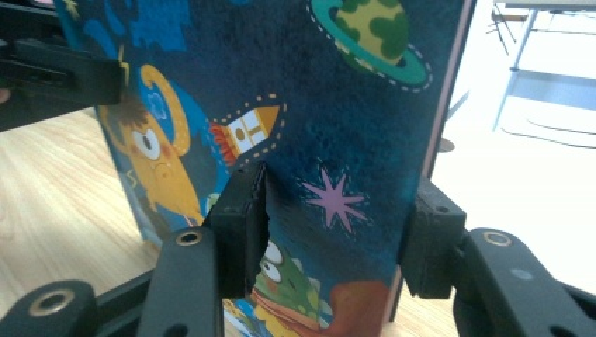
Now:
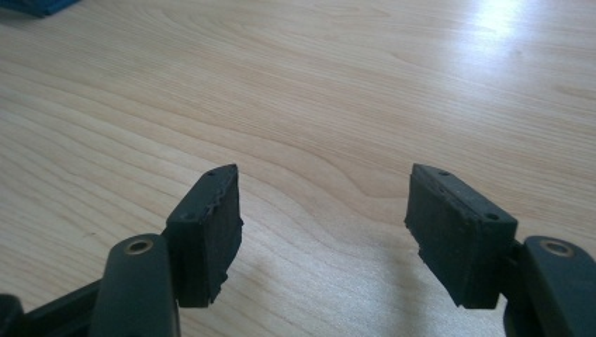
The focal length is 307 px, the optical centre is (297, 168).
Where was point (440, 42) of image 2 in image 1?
hidden
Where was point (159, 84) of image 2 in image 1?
hidden
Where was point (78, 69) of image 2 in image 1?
hidden
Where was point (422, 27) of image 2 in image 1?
hidden
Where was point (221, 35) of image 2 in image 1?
hidden
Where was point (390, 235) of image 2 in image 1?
out of view
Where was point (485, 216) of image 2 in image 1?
on the gripper
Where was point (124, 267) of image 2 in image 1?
on the gripper
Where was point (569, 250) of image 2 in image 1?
on the gripper
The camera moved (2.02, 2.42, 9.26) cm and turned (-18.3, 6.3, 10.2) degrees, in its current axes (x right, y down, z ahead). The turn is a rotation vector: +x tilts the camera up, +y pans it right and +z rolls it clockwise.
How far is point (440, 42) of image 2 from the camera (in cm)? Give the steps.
Same point in image 1: hidden, so can't triangulate
Estimated depth ≈ 20.3 cm
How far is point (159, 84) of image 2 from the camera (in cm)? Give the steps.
Same point in image 1: hidden, so can't triangulate
Estimated depth ≈ 19.6 cm
